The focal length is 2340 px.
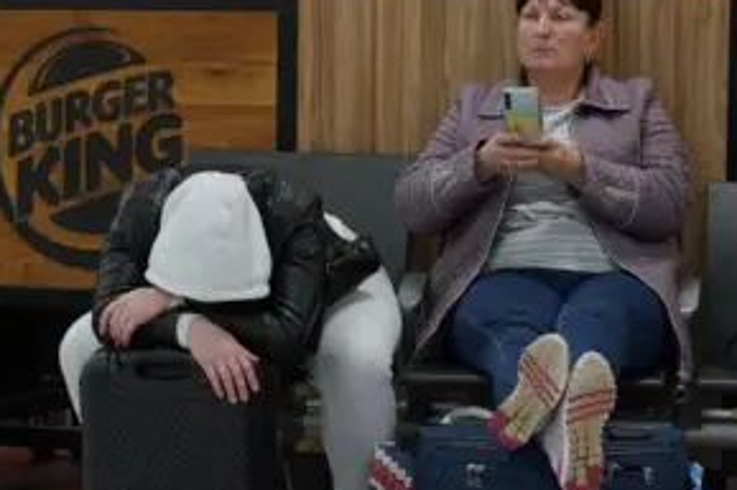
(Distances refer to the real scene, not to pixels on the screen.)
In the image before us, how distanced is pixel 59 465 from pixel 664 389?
2.55m

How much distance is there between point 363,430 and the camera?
4846 mm

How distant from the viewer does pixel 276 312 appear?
15.4ft

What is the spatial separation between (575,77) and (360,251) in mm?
646

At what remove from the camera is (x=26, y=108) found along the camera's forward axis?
594 cm

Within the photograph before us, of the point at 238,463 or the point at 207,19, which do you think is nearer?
the point at 238,463

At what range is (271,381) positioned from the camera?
4656 millimetres

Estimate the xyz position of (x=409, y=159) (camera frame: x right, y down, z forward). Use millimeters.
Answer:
(96, -202, 5514)

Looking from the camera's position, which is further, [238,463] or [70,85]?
[70,85]

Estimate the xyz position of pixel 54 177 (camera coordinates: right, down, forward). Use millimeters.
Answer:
(-794, -171, 5927)

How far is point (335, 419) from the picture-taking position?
486 cm

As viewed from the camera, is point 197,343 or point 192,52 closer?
point 197,343

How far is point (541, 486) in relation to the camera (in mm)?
4393

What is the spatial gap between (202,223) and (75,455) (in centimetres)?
228

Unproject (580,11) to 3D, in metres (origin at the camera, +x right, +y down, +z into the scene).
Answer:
(0.46, -0.51, 5.08)

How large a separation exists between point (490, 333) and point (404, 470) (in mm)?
367

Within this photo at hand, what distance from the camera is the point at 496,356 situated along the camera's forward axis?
15.6 ft

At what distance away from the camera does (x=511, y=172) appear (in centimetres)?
493

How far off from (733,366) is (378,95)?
1.16m

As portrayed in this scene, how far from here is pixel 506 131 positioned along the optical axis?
16.3 feet

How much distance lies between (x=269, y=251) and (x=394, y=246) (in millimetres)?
773
